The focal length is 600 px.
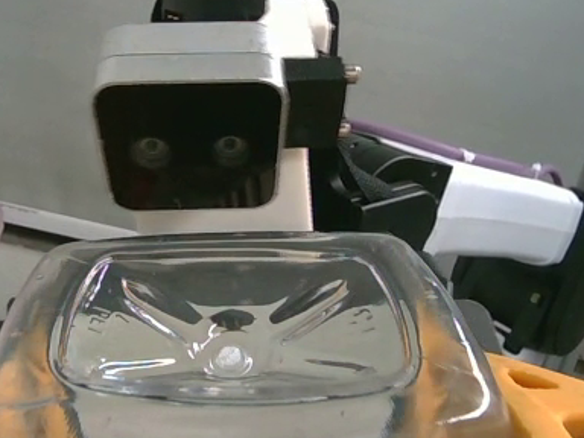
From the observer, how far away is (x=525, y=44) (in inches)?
29.86

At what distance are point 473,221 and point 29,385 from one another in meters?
0.328

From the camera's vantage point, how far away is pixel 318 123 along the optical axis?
14.3cm

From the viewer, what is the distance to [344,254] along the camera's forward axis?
8.7 cm

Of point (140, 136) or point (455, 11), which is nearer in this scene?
point (140, 136)

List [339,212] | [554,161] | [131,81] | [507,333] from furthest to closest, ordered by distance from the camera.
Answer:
[554,161]
[507,333]
[339,212]
[131,81]

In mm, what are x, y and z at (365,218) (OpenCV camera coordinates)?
(30, -1, 258)

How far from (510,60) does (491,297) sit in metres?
0.406

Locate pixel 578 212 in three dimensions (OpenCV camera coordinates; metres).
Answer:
(0.193, -0.006, 0.428)

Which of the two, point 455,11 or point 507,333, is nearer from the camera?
point 507,333

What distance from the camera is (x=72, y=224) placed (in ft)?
2.663

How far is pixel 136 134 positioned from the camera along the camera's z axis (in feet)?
0.408

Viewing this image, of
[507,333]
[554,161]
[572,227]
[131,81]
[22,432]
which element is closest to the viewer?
[22,432]

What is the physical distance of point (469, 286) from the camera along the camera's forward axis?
48.8 cm

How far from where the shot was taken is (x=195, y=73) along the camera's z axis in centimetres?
11.6

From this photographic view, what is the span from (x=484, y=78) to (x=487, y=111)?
1.70 inches

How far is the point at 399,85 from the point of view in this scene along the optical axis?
0.771 meters

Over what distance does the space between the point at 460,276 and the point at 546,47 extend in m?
0.413

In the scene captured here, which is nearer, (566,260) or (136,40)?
(136,40)

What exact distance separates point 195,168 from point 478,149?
2.361ft

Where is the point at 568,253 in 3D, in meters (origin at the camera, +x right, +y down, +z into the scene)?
(0.189, 0.023, 0.437)

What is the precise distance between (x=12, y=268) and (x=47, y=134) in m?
0.218

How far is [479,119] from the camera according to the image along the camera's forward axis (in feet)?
2.581
